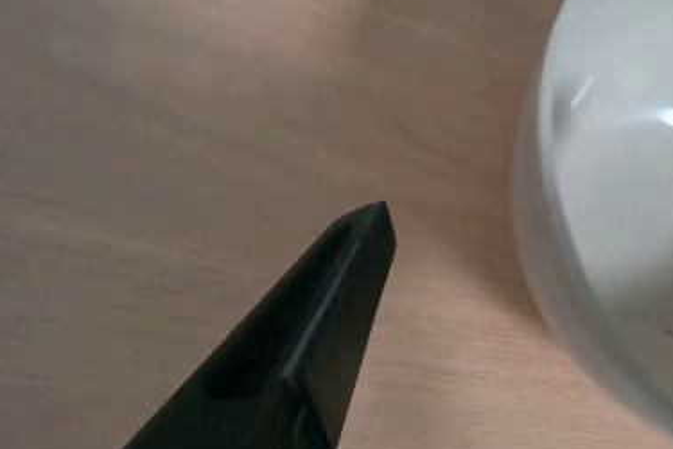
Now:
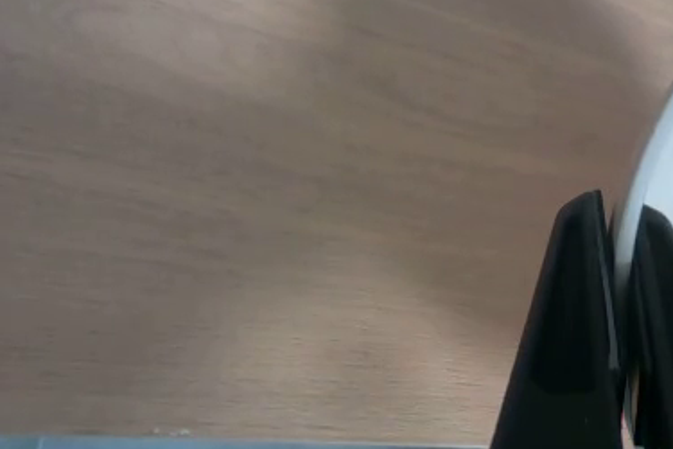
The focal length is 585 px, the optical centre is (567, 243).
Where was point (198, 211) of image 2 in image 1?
[158, 272]
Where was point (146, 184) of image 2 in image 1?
[97, 240]
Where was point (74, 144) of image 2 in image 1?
[13, 193]
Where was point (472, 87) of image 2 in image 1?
[481, 126]
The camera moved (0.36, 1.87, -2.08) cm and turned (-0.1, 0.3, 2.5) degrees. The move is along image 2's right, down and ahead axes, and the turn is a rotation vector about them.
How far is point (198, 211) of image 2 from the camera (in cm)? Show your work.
Same point in image 1: (158, 272)
Lens distortion: small
Corrected for the turn = (158, 272) rotated by (0.1, -0.3, -2.5) degrees = (155, 289)
Disparity in y = 289 - 211 = 78 px
Pixels from centre = 289 - 243 = 46 px
Depth = (focal length * move down - pixels from centre * move ahead) / disparity = (585 * 1.87 - 46 * (-2.08)) / 78 = (1093.95 - (-95.68)) / 78 = 1189.63 / 78 = 15.3 cm
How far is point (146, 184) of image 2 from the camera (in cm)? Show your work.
Same point in image 1: (97, 240)
Lens distortion: too large to triangulate
Depth by eye: about 14.6 cm
